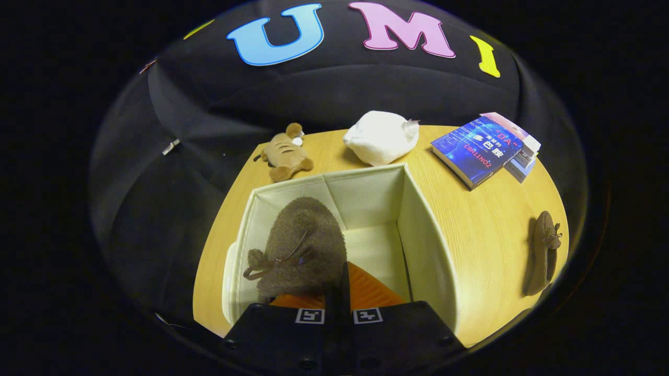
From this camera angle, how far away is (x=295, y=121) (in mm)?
619

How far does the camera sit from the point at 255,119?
600 mm

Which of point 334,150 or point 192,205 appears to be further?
point 192,205

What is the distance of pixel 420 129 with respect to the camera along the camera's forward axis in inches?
19.42

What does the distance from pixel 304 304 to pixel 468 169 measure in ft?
1.331

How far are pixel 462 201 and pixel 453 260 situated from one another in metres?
0.149

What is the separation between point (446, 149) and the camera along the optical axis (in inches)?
14.09

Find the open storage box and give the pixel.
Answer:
(423,230)

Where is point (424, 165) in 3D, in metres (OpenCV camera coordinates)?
(0.216, -0.086, 0.392)

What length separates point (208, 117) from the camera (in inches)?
21.05

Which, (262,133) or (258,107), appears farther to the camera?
(262,133)

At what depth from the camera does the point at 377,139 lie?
34.5 centimetres

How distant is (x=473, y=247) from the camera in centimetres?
24.0

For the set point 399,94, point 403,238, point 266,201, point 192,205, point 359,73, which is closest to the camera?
point 266,201

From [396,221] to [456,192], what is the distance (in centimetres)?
17.3

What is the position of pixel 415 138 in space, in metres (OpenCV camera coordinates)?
(0.186, -0.157, 0.368)

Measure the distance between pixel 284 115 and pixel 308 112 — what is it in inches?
3.94

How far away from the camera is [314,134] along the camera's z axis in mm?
608

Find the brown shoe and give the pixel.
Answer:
[306, 245]

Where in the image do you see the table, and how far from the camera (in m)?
[481,219], 0.266 m
